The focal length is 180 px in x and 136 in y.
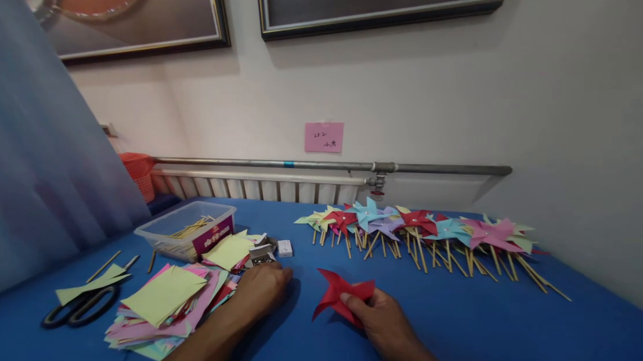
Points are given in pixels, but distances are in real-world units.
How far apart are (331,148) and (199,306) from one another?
28.39 inches

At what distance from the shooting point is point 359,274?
0.418m

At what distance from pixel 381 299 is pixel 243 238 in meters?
0.363

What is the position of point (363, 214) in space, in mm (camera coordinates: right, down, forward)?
(118, 131, 547)

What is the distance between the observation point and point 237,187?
2.714ft

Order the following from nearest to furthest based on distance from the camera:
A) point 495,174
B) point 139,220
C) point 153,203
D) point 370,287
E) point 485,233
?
1. point 370,287
2. point 485,233
3. point 139,220
4. point 495,174
5. point 153,203

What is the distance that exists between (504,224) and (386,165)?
362 mm

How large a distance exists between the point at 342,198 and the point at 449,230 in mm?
387

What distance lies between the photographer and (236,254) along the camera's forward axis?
1.356ft

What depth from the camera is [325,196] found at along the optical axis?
81.7cm

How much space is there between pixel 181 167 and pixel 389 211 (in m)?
0.917

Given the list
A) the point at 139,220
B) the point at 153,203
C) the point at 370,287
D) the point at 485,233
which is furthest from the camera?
the point at 153,203

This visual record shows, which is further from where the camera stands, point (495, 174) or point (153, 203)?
point (153, 203)

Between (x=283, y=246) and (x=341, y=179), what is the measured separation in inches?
16.51

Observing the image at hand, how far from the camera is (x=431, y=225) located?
21.16 inches

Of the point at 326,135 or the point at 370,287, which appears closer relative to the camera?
the point at 370,287

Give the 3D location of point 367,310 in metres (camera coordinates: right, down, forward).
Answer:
(0.064, 0.244, 0.258)

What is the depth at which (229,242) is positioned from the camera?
45.5 cm

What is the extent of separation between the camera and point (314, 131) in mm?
738

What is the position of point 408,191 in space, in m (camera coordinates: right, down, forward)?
(0.359, 0.062, 0.845)

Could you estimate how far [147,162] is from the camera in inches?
28.38

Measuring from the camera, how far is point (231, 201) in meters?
0.835

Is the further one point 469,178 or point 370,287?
point 469,178
